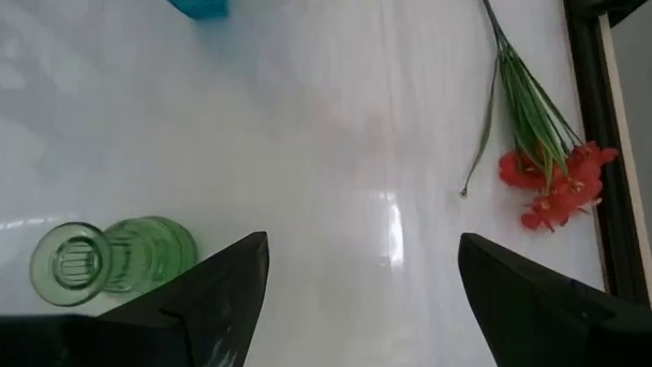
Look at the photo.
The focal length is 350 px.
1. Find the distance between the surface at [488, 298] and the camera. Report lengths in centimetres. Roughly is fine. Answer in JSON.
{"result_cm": 9}
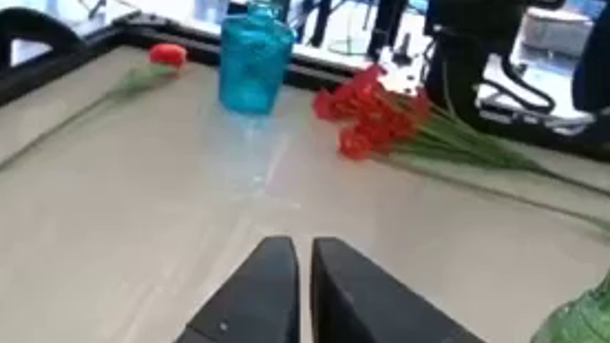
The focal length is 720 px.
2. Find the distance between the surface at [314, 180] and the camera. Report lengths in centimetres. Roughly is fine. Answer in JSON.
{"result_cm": 56}
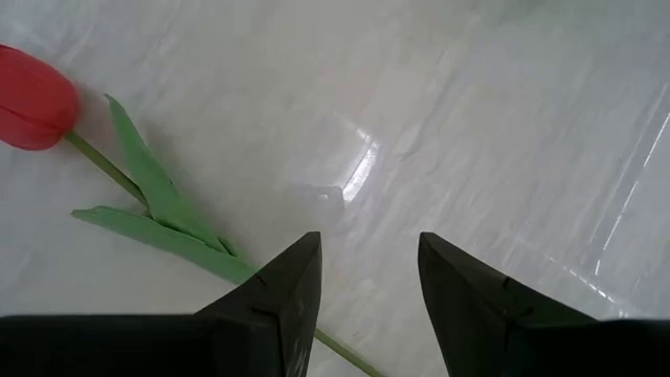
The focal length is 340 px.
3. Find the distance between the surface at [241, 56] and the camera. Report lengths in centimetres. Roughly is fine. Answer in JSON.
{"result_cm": 17}
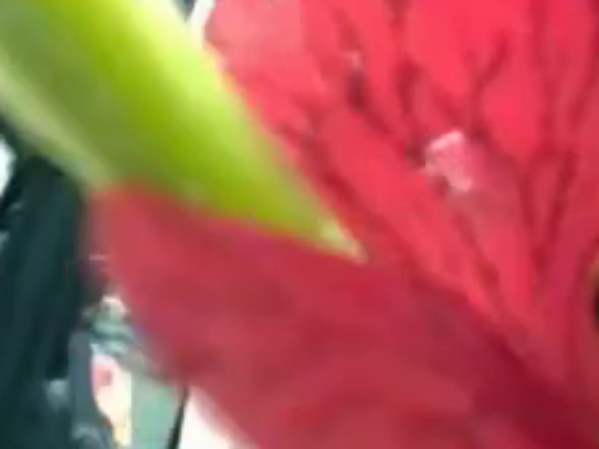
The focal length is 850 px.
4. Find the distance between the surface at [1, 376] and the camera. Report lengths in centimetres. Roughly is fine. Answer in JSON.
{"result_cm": 39}
